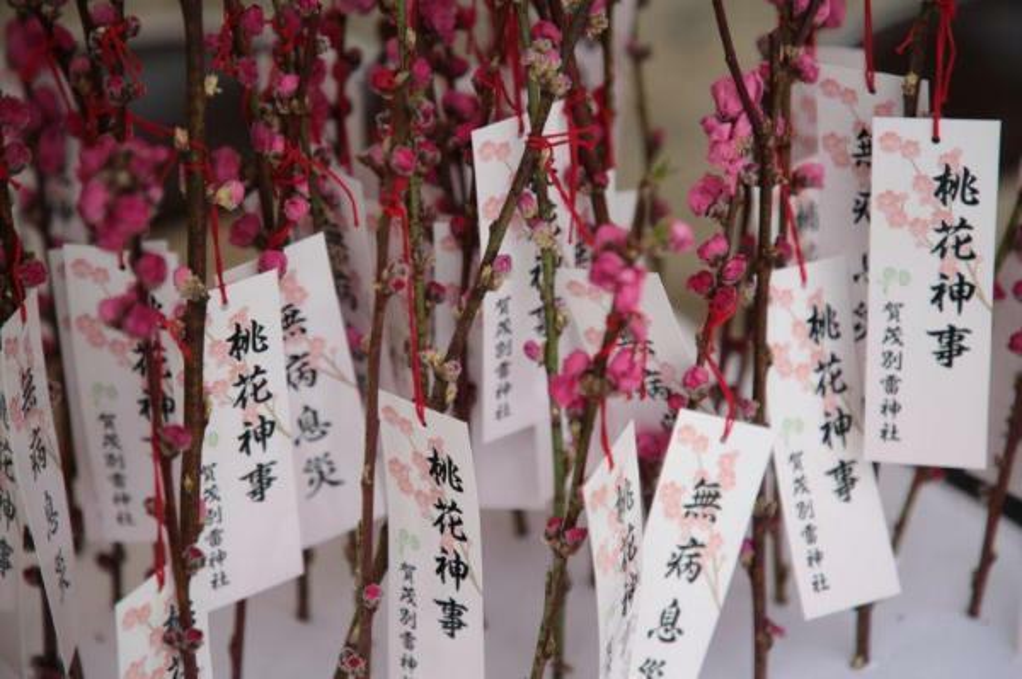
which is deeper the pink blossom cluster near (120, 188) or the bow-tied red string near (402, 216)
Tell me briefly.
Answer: It's the bow-tied red string.
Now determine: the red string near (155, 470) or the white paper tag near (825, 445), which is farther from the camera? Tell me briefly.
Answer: The white paper tag is further.
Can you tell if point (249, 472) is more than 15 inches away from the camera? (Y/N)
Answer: Y
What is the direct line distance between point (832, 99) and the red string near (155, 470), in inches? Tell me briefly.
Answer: Roughly 8.9 inches.
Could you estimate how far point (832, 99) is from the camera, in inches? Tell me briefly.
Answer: Somewhere near 21.1 inches.
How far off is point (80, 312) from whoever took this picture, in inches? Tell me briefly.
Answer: Depth: 20.8 inches.
